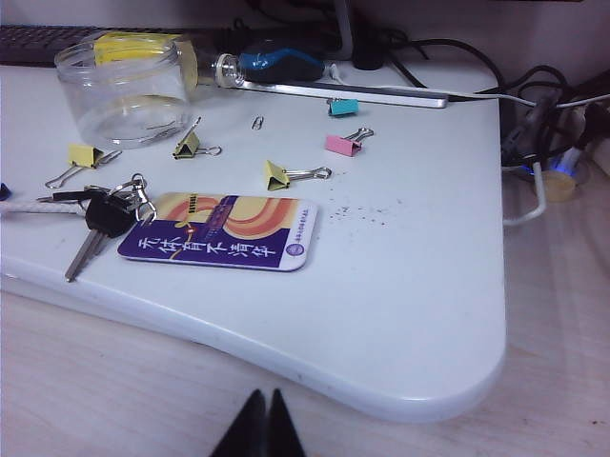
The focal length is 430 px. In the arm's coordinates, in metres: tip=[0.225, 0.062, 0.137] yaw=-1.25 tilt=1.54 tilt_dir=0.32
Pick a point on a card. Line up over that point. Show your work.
Card: pixel (218, 244)
Where the gripper would land: below the image
Error right in the image ~ -0.049 m
Error up in the image ~ 0.146 m
Image right, in the arm's axes = (cos(yaw), sin(yaw)) = (cos(-1.25), sin(-1.25)) = (0.315, -0.949)
Image up, in the arm's axes = (-sin(yaw), cos(yaw)) = (0.949, 0.315)
Move = error right * image right + error up * image up = -0.049 * (0.315, -0.949) + 0.146 * (0.949, 0.315) = (0.123, 0.092) m
Target = tip + move = (0.225, 0.062) + (0.123, 0.092) = (0.348, 0.154) m
Distance to move = sqrt(0.123**2 + 0.092**2) = 0.154 m
Lined up to begin with (within 0.02 m)? 0.154 >= 0.02, so no
